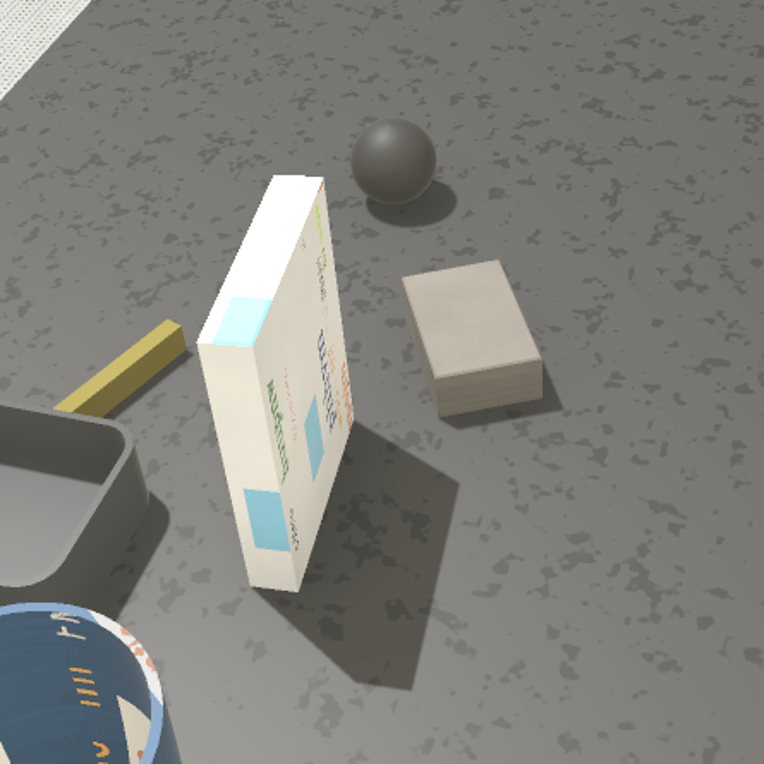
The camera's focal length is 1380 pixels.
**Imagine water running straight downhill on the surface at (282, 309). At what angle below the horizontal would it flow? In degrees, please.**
90°

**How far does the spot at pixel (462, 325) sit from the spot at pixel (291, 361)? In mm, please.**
127 mm

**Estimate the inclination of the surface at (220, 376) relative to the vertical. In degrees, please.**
0°

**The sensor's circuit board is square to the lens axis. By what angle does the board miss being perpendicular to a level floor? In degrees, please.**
42°

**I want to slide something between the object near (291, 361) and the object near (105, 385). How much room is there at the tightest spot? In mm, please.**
76 mm

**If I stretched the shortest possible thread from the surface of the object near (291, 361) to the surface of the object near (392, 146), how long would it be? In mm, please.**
140 mm

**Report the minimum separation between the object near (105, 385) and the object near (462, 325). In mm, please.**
100 mm

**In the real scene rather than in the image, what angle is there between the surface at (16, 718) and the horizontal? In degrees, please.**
86°

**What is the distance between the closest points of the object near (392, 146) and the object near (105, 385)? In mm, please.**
124 mm

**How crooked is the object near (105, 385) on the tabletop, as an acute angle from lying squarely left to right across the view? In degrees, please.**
52°

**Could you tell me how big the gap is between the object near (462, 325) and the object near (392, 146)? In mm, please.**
73 mm

